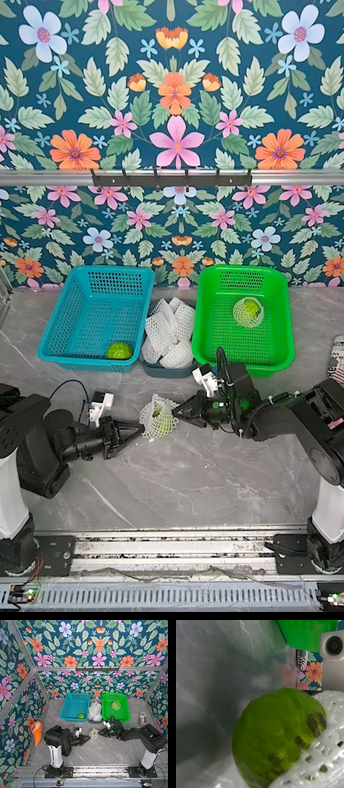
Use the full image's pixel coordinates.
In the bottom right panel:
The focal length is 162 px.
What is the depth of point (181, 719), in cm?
8.8
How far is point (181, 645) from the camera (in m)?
0.086
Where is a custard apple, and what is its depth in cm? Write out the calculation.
Position in the image: (274, 737)
Opposite edges: (239, 772), (307, 692)
Span in pixels = √((307 - 239)² + (772 - 692)²) = 105 px
Real span ≈ 6.5 cm
Distance = focal length · real span / span in pixels = 162 · 6.5 / 105 = 10.0 cm
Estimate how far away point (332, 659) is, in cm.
19.8
